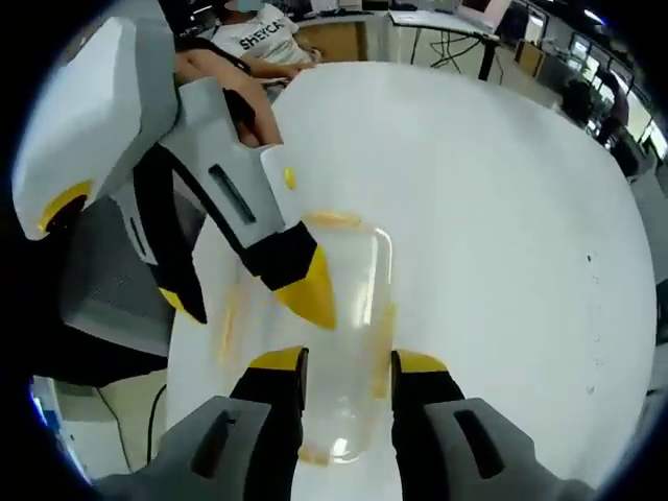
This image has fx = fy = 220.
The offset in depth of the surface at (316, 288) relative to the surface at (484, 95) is -0.237 m.
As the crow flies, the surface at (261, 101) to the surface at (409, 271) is 0.187 m.
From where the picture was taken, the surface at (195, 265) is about 0.240 m away.
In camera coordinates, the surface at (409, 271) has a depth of 0.209 m.
